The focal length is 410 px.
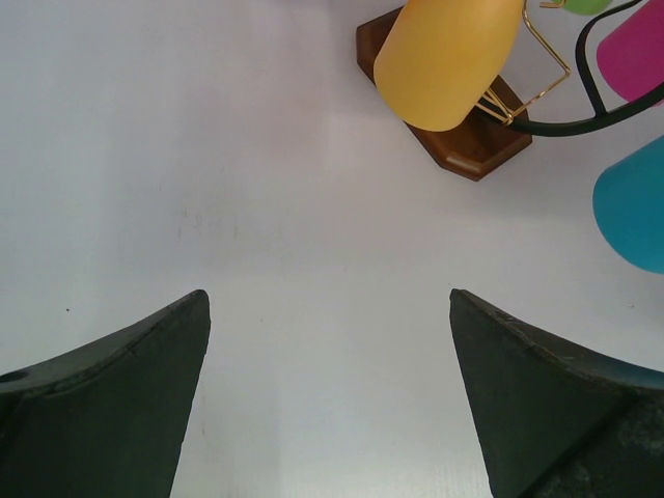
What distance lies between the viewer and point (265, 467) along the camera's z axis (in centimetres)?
31.7

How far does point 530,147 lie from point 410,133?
5.67 inches

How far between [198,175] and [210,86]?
0.319 feet

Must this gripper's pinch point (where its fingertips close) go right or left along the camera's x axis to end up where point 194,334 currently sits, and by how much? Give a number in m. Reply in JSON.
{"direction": "left", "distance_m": 0.044}

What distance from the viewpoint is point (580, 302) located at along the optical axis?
41.1 centimetres

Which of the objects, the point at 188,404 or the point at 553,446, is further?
the point at 188,404

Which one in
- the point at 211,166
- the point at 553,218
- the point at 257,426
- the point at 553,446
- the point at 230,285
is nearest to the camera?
the point at 553,446

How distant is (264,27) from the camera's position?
429mm

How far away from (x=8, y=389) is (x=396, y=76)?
0.892 ft

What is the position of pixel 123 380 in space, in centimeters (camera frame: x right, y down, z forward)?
(-4.6, 2.9, 8.8)

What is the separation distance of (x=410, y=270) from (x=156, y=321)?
0.300 metres

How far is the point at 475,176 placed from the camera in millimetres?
421

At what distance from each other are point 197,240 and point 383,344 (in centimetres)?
18.9

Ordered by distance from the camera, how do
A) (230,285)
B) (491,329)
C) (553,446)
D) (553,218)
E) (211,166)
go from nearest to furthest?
(553,446), (491,329), (230,285), (211,166), (553,218)

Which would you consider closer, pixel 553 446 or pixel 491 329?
pixel 553 446

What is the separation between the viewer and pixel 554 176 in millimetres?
449

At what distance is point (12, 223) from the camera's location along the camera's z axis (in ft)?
1.079

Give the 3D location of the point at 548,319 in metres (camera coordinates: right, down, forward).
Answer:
(0.212, 0.069, 0.399)

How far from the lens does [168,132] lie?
0.376 m

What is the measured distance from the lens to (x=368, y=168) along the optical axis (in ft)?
1.333

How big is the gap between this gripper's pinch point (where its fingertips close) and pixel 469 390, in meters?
0.057

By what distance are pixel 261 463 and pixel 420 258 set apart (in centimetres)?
22.5

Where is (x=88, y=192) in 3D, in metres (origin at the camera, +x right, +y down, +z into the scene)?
(-0.214, -0.050, 0.347)

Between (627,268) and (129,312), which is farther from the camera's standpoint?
(627,268)

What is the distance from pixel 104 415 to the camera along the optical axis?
0.264 ft

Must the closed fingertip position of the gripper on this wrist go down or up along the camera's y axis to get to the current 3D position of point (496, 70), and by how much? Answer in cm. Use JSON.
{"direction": "up", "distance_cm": 13.6}

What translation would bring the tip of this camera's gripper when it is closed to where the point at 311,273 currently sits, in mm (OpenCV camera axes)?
(-19, 3, 217)
